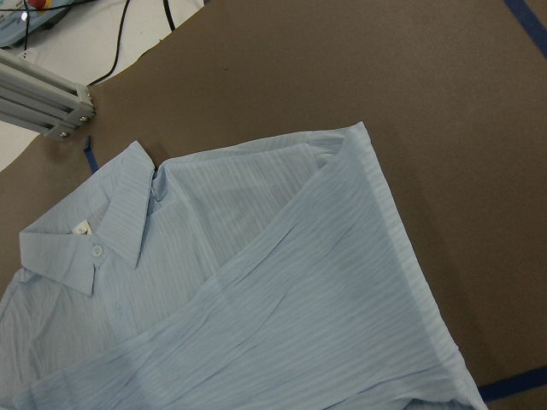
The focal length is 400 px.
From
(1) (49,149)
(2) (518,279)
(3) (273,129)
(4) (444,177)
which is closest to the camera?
(2) (518,279)

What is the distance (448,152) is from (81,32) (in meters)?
0.62

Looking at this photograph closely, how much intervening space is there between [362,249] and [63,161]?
14.27 inches

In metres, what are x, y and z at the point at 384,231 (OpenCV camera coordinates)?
(0.077, 0.019, 0.277)

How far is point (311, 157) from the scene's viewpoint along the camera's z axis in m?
0.32

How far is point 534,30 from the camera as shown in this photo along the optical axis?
0.27m

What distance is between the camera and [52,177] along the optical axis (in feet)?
1.52

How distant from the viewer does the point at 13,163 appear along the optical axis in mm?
502

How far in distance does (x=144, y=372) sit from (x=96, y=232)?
152mm

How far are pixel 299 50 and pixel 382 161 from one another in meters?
0.13

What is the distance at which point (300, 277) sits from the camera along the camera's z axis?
12.19 inches

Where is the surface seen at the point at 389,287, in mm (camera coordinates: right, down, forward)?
(79, 57, 271)

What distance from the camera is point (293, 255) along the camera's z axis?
12.40 inches

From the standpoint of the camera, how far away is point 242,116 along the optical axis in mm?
359

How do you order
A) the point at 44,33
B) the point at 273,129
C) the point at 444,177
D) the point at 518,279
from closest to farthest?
the point at 518,279 < the point at 444,177 < the point at 273,129 < the point at 44,33

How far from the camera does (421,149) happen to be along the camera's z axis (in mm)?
286

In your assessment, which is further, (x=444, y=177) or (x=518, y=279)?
(x=444, y=177)

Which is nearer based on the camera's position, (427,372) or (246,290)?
(427,372)

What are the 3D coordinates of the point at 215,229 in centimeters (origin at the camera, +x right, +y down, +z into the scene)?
(-5.3, 2.3, 35.4)

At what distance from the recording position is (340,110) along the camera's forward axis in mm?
318

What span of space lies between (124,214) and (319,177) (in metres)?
0.21

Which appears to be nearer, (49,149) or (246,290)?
(246,290)

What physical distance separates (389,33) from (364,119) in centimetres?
7.0
